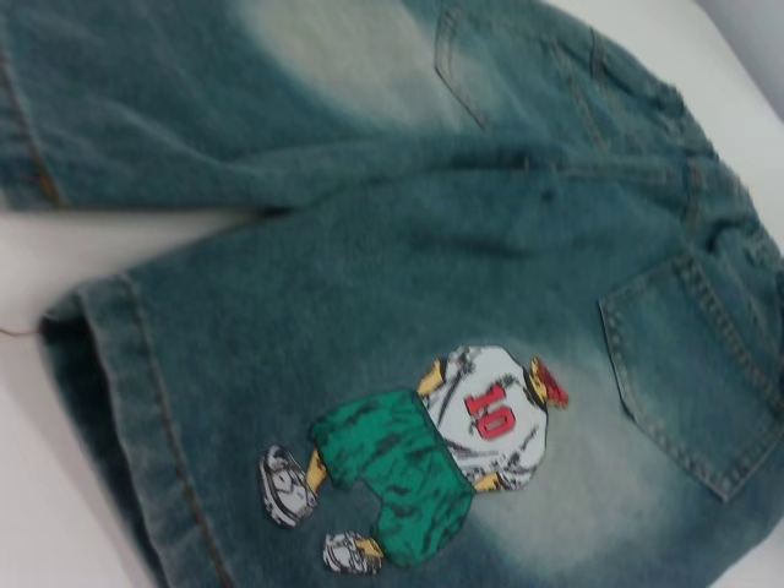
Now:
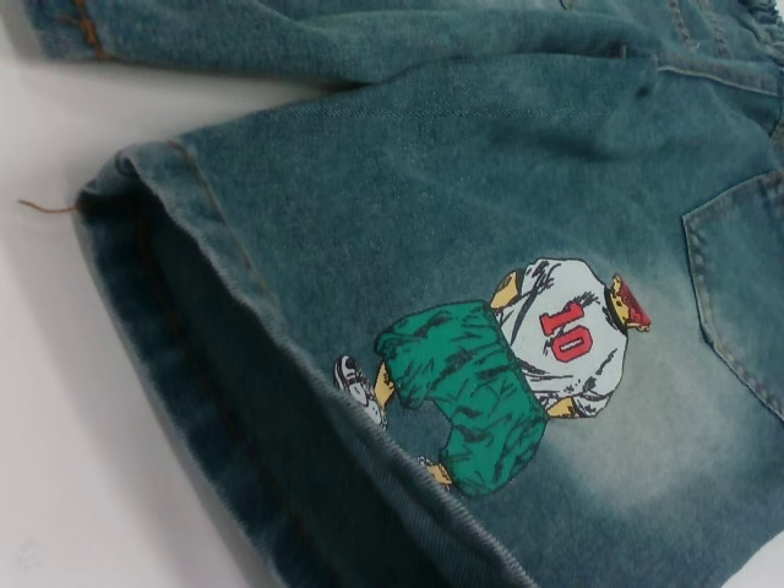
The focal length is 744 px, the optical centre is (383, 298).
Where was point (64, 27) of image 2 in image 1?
[27, 183]
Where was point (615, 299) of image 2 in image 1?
[534, 380]
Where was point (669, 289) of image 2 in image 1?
[588, 367]
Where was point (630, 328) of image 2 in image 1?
[549, 406]
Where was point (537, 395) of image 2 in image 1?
[463, 471]
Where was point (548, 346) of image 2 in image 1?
[473, 425]
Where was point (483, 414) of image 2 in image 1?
[412, 491]
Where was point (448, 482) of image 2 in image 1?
[380, 554]
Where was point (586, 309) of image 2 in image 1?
[507, 390]
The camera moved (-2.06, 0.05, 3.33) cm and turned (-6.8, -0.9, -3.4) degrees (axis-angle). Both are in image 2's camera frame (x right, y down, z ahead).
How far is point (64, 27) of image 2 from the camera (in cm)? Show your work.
Match in image 1: (27, 183)
Lens distortion: small
With the camera's turn undone = (27, 183) rotated by (6.8, 0.9, 3.4) degrees = (42, 70)
Parallax in y = 70 − 27 = 43 px
Pixels from centre = 70 − 298 = -228 px
Depth = (focal length × move down − pixels from centre × move ahead) / parallax = (744 × 0.05 − (-228) × 3.33) / 43 = (37.2 − (-759.24)) / 43 = 796.44 / 43 = 18.5 cm
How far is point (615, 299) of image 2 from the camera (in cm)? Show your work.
Match in image 1: (534, 380)
Lens distortion: small
With the camera's turn undone = (534, 380) rotated by (6.8, 0.9, 3.4) degrees = (543, 301)
Parallax in x = 543 − 615 = -72 px
Pixels from centre = 543 − 383 = 160 px
Depth = (focal length × move right − pixels from centre × move ahead) / parallax = (744 × (-2.06) − 160 × 3.33) / (-72) = (-1532.64 − 532.8) / (-72) = -2065.44 / (-72) = 28.7 cm
